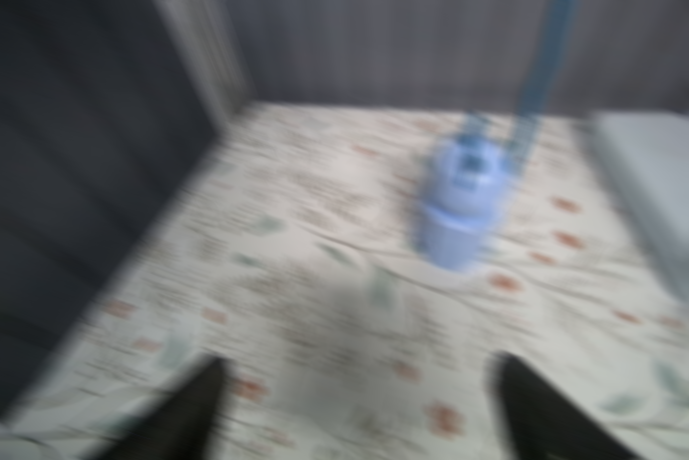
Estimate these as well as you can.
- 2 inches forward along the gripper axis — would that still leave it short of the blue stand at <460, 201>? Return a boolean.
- True
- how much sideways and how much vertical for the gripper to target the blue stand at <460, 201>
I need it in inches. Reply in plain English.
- The move is 2.7 inches to the right and 0.4 inches up.
